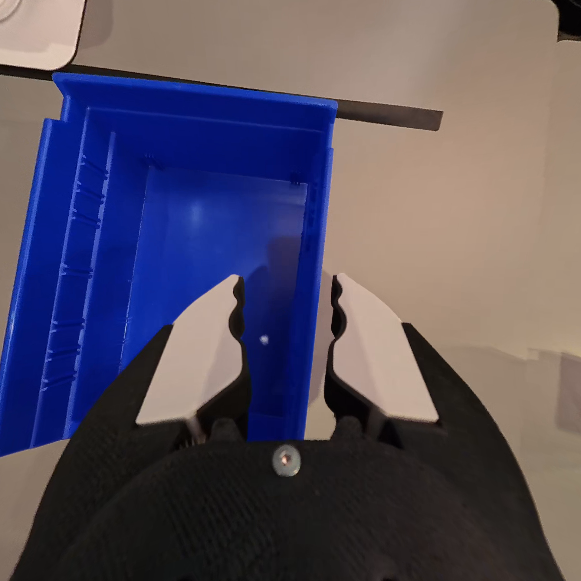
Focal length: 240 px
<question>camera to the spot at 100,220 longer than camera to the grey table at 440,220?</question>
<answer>no</answer>
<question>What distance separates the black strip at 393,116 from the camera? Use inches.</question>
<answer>roughly 11.1 in</answer>
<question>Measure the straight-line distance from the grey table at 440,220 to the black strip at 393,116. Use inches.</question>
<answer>roughly 5.2 in</answer>
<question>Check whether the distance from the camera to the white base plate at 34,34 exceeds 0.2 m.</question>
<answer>yes</answer>
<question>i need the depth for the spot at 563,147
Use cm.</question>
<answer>roughly 30.8 cm</answer>
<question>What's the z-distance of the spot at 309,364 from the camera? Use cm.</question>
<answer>roughly 16.6 cm</answer>
